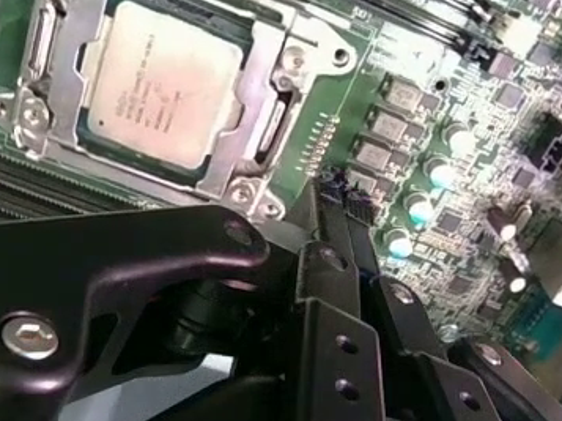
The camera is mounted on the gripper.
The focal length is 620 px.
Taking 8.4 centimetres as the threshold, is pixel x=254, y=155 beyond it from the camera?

yes

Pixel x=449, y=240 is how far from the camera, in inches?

about 8.6 inches

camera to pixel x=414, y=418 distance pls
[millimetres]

about 93 millimetres

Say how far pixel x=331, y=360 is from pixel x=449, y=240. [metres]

about 0.143 metres

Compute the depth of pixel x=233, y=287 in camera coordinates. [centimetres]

about 10.7 centimetres

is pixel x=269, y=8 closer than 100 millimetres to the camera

no

